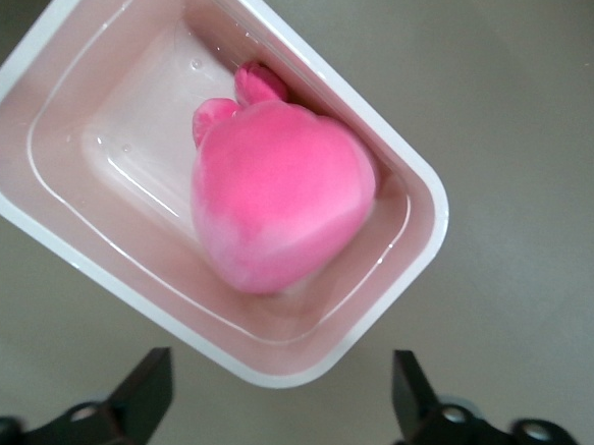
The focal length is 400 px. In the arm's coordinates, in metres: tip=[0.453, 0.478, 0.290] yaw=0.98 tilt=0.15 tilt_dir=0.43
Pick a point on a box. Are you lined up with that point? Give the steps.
Box: pixel (413, 174)
Going straight down, the gripper lands at: (270, 244)
Gap right in the image: about 0.117 m
Gap up in the image: about 0.061 m
Image right, in the arm's axes = (cos(yaw), sin(yaw)) = (cos(0.98), sin(0.98)) = (0.557, 0.830)
Image up, in the arm's axes = (-sin(yaw), cos(yaw)) = (-0.830, 0.557)
Move = gap right * image right + gap up * image up = 0.117 * (0.557, 0.830) + 0.061 * (-0.830, 0.557) = (0.015, 0.131) m
Goal = tip + move = (0.453, 0.478) + (0.015, 0.131) = (0.468, 0.609) m
Length of the move = sqrt(0.015^2 + 0.131^2) = 0.132 m
Lined up (within 0.02 m)? 0.132 >= 0.02, so no
